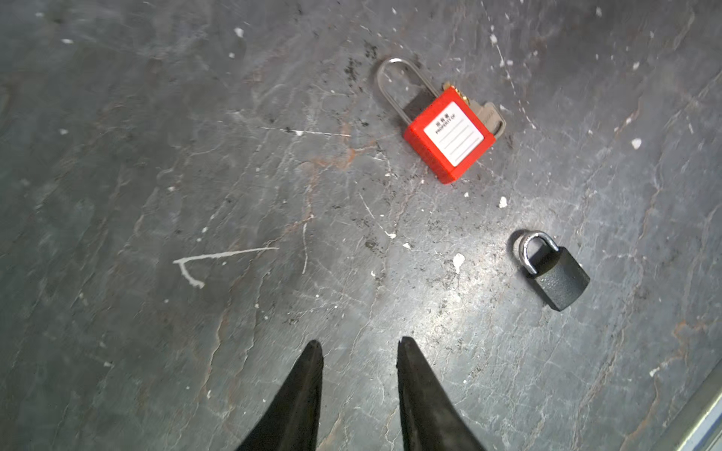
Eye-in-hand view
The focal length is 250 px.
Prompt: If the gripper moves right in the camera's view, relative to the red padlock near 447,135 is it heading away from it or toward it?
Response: toward it

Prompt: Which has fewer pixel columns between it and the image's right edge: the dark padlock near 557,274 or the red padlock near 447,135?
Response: the dark padlock

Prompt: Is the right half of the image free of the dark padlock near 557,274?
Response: no

